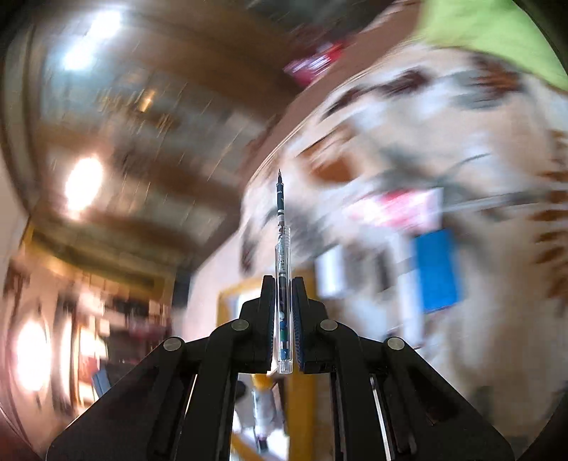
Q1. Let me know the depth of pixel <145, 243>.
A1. I'd say 193.7 cm.

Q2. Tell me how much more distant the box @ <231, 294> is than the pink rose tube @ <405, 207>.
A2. 22.7 cm more distance.

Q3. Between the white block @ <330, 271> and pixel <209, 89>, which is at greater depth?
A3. Pixel <209, 89> is the more distant one.

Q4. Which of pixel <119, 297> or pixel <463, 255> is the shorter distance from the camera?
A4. Pixel <463, 255> sits closer.

